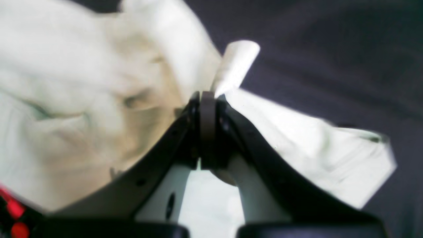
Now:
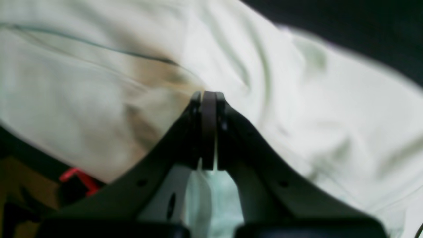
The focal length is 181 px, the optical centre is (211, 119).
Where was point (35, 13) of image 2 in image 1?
out of view
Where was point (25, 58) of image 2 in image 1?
out of view
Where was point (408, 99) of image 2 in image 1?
[263, 121]
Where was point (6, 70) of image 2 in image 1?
out of view
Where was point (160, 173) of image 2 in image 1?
on the gripper
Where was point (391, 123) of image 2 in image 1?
hidden
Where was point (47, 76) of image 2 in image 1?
out of view
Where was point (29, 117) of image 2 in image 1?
out of view
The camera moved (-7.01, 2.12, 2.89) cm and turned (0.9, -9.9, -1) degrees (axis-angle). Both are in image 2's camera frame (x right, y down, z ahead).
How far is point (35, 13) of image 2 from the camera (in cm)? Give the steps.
Match in image 1: out of view, so can't triangulate
Estimated depth ≈ 17.9 cm
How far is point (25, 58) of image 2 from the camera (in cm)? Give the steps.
Match in image 1: out of view, so can't triangulate
Estimated depth ≈ 18.9 cm
